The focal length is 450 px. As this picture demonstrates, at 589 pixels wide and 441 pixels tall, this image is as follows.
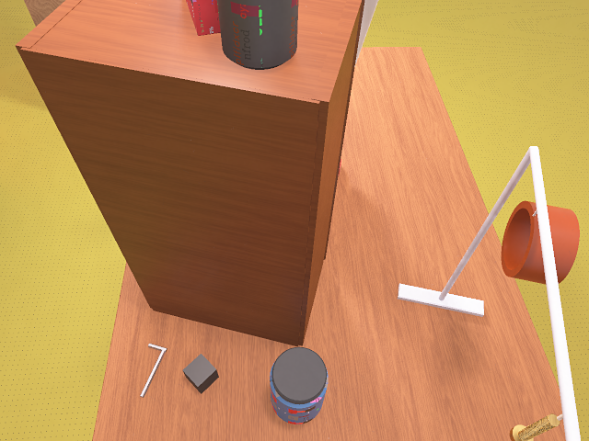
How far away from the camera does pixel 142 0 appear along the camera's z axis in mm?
465

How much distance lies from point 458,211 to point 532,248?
516mm

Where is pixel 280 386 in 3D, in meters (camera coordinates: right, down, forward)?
(-0.020, 0.236, 0.639)

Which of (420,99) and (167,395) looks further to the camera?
(420,99)

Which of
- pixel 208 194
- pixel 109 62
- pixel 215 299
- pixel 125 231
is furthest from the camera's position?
pixel 215 299

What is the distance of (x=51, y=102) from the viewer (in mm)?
454

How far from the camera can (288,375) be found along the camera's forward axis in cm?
64.9

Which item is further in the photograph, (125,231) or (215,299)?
(215,299)

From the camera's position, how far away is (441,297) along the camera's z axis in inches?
33.16

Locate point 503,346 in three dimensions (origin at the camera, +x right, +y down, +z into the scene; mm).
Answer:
(378, 229, 811)

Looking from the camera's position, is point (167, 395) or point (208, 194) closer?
point (208, 194)

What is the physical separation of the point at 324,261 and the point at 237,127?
0.534m

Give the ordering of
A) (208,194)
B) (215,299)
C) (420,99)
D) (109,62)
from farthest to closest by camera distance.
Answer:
(420,99) > (215,299) > (208,194) > (109,62)

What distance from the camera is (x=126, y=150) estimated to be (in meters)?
0.484

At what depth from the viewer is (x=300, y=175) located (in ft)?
1.469

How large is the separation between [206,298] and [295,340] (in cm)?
17.3

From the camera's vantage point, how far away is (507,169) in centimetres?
212.4

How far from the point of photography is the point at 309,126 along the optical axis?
395 mm

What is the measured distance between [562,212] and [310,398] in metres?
0.401

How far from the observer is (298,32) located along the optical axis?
43.7 cm

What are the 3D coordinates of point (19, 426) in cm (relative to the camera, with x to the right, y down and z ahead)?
(-85.2, 64.1, 139.8)

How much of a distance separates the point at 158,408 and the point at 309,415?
248mm

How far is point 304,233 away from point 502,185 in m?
1.813
